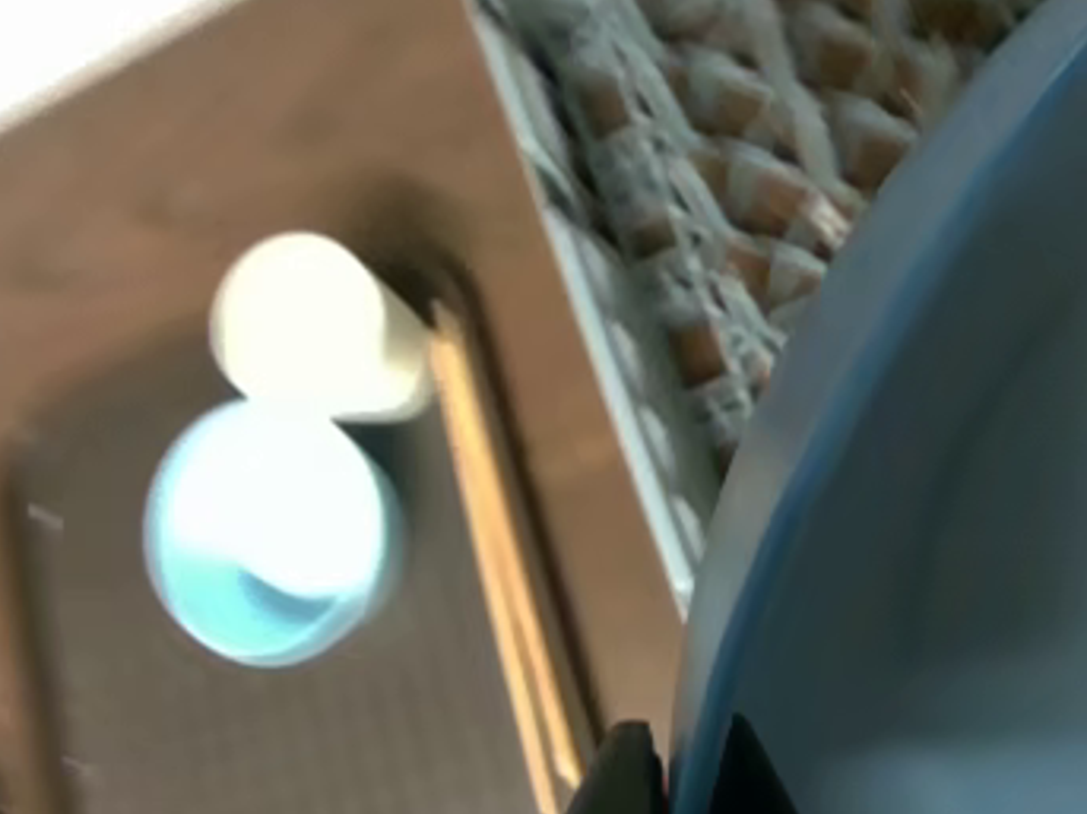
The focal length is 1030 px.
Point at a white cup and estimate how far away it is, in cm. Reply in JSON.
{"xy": [321, 340], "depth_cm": 45.3}
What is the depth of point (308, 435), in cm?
53.1
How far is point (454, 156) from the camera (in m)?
0.544
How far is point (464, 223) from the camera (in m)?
0.536
